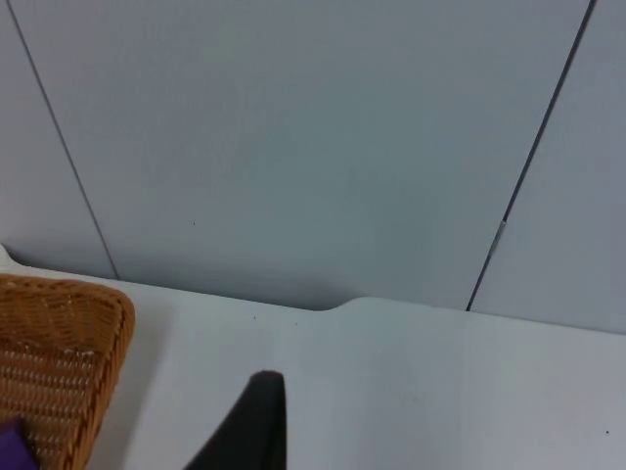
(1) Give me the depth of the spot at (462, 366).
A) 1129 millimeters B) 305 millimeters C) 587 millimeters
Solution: C) 587 millimeters
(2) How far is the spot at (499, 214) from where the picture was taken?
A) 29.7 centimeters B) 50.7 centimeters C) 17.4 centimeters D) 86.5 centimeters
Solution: B) 50.7 centimeters
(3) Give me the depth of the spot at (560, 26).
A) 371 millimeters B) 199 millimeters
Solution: A) 371 millimeters
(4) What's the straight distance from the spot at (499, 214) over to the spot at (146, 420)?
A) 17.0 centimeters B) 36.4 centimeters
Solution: B) 36.4 centimeters
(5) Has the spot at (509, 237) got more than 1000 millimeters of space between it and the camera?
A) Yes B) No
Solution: B) No
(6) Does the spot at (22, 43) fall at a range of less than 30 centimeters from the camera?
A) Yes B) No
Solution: B) No
